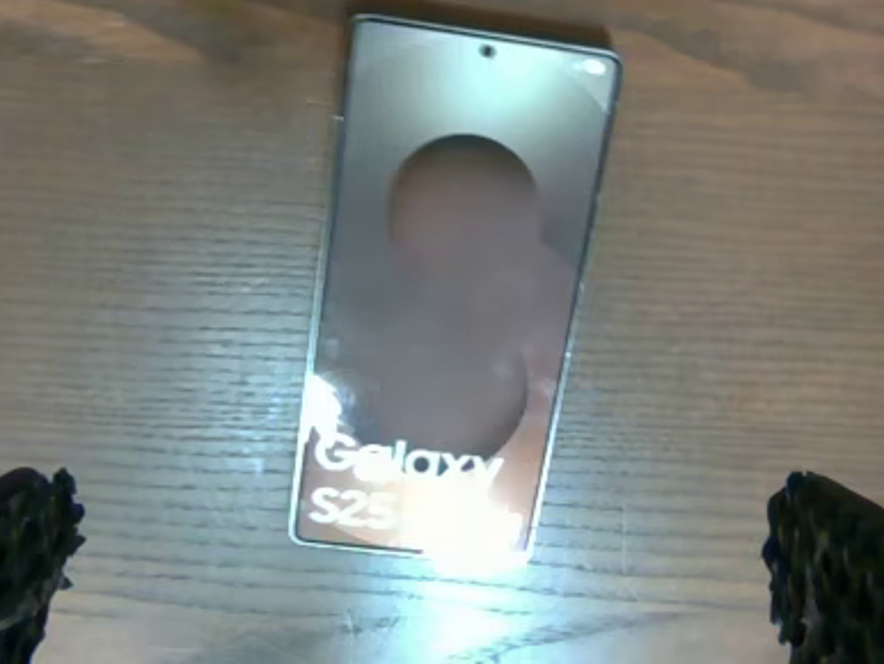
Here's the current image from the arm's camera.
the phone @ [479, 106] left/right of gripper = right
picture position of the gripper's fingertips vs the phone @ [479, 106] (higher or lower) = lower
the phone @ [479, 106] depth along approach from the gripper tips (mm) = 134
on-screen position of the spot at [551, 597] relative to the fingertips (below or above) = below
